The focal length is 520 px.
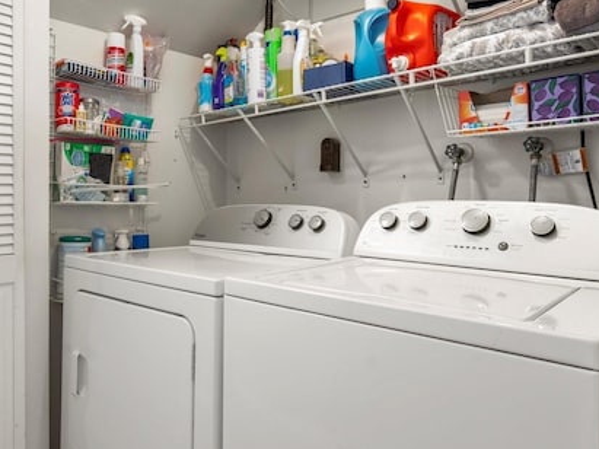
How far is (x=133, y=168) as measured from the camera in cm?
226

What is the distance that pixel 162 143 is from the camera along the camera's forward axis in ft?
8.02

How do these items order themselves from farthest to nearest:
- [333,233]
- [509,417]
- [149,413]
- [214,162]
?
[214,162]
[333,233]
[149,413]
[509,417]

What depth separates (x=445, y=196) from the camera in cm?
197

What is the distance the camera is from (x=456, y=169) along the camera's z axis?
191 centimetres

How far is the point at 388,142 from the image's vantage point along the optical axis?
2.12 m

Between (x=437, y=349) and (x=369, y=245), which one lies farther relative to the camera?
(x=369, y=245)

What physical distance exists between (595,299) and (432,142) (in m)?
1.02

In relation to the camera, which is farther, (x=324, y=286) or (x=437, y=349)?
(x=324, y=286)

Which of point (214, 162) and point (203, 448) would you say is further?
point (214, 162)

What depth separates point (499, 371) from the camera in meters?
0.89

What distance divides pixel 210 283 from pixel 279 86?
107 cm

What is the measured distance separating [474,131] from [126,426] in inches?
56.8

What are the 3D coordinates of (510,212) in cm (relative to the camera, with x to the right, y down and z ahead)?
(59, -3, 150)

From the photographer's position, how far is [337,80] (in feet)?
6.28

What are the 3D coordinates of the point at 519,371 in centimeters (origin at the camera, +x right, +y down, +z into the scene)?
(36, 24, 87)

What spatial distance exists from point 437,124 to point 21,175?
1.53 m

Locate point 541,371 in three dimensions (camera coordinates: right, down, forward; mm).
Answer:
(383, 234, 850)

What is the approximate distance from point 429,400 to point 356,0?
1782 millimetres

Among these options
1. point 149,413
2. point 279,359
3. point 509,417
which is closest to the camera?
point 509,417

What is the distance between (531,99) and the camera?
1.66m

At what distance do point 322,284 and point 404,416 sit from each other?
1.15 feet

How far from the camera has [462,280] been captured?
1350 millimetres
